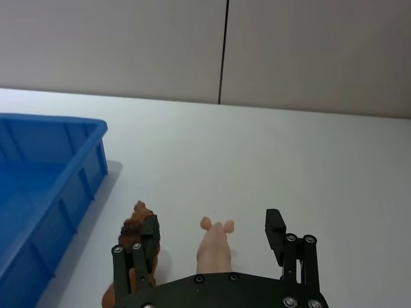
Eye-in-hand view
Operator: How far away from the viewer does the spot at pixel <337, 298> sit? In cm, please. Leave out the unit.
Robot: 22.9
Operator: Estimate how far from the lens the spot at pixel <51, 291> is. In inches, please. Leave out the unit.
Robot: 8.7
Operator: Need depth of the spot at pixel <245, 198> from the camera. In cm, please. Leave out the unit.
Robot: 32.7
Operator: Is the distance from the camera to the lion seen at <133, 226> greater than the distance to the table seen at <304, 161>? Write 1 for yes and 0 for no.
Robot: 0
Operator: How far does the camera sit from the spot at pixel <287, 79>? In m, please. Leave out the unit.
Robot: 0.497
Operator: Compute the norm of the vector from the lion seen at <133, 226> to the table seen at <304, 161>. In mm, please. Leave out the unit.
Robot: 286
